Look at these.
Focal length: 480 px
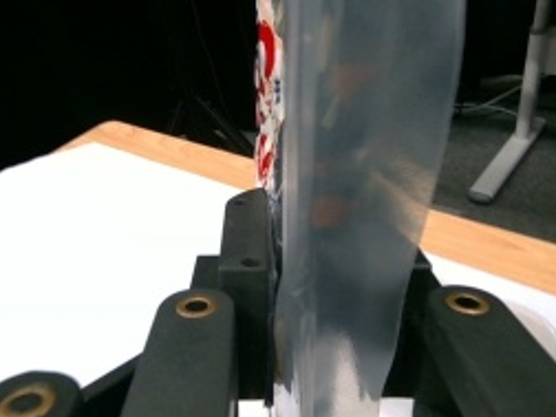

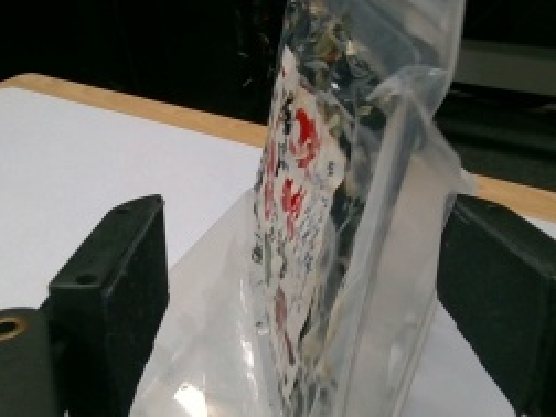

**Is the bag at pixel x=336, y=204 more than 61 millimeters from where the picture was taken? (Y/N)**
Y.

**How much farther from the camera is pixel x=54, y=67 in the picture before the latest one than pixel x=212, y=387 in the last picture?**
1079 millimeters.

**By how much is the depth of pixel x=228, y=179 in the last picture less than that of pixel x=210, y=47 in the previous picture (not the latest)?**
1092 millimeters.

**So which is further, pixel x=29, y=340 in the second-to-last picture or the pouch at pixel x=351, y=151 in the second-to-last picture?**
Pixel x=29, y=340 in the second-to-last picture.

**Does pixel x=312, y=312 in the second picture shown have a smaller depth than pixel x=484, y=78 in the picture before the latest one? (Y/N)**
Y.

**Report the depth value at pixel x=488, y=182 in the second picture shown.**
Approx. 459 millimeters.

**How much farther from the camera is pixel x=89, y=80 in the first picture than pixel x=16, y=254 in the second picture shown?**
1074 millimeters.

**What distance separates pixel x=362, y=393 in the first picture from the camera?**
Approx. 78 millimeters.

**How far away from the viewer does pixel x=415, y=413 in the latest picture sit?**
Approx. 267 millimeters.

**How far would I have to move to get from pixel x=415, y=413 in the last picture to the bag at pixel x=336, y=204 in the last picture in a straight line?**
Approx. 174 millimeters.

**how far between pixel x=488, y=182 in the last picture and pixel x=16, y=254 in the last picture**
Approx. 417 millimeters.

